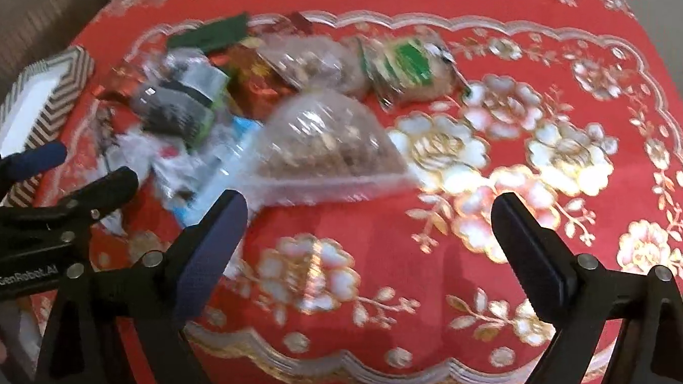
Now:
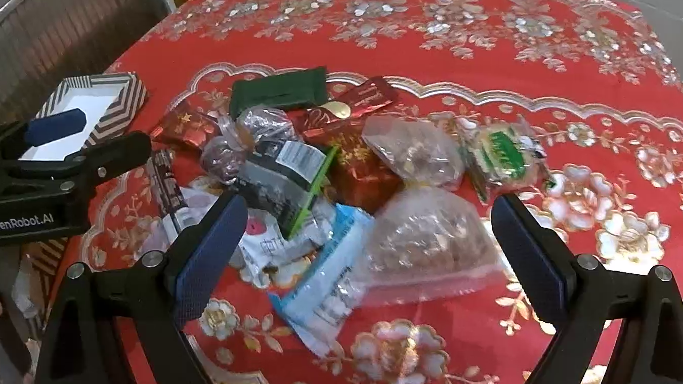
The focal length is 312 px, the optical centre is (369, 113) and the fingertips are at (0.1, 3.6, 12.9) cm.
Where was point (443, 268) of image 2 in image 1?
[337, 171]
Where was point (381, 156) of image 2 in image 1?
[277, 70]
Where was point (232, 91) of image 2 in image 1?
[167, 47]
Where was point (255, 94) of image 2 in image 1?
[184, 44]
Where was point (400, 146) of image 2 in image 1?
[293, 58]
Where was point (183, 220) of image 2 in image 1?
[113, 156]
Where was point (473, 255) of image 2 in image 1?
[369, 158]
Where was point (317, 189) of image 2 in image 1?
[219, 106]
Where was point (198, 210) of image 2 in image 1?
[129, 150]
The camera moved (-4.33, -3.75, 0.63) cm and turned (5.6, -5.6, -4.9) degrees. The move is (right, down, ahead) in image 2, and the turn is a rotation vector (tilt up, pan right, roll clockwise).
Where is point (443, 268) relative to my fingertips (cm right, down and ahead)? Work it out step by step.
Match in image 1: (337, 171)
Lens distortion: too large to triangulate
Estimated depth ≈ 14.0 cm
Right of the camera ≈ 3.8 cm
Down from the camera ≈ 7.8 cm
Offset = (right, down, depth) − fingertips = (3.8, 7.8, 14.0) − (0.1, 3.6, 12.9) = (3.7, 4.2, 1.1) cm
Between the fingers? no
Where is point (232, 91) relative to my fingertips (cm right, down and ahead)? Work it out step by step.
Match in image 1: (167, 47)
Lens distortion: too large to triangulate
Estimated depth ≈ 28.7 cm
Right of the camera ≈ -13.4 cm
Down from the camera ≈ -2.2 cm
Offset = (right, down, depth) − fingertips = (-13.4, -2.2, 28.7) − (0.1, 3.6, 12.9) = (-13.5, -5.8, 15.8) cm
Between the fingers? no
